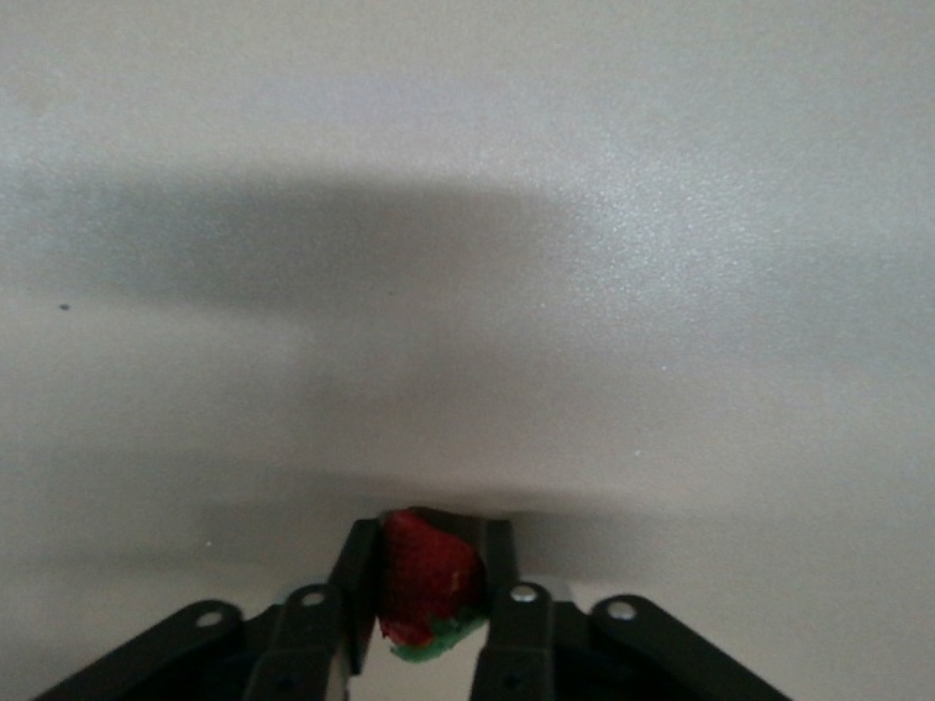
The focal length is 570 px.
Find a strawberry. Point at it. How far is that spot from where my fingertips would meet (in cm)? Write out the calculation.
Where the fingertips would meet: at (434, 558), depth: about 16.4 cm
Strawberry: at (430, 606), depth: about 13.6 cm
Ahead = object depth - fingertip depth = 13.6 - 16.4 = -2.8 cm
Right of the fingertips: about 0.1 cm
Down from the fingertips: about 0.2 cm
Straight-line distance = sqrt(ahead^2 + right^2 + down^2) = sqrt((-2.8)^2 + 0.1^2 + 0.2^2) = 2.8 cm
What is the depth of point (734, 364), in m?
0.15
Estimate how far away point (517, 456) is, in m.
0.15
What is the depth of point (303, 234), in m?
0.14
